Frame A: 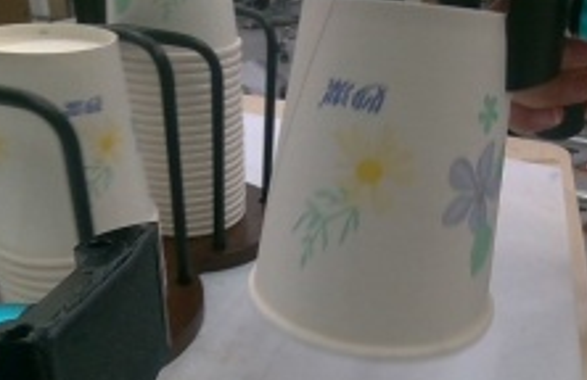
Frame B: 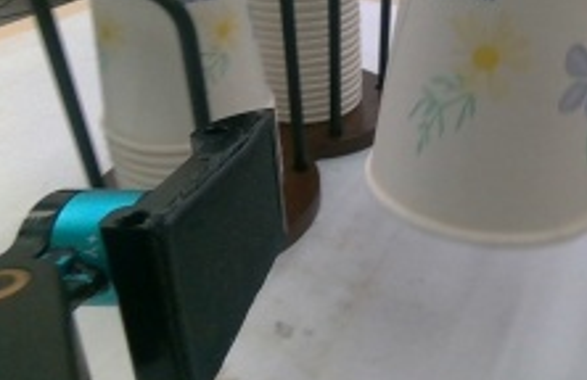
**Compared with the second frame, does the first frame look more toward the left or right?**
right

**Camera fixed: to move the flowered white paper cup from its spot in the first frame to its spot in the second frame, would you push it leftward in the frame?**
no

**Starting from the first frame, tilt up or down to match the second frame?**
down

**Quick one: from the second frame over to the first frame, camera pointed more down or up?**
up

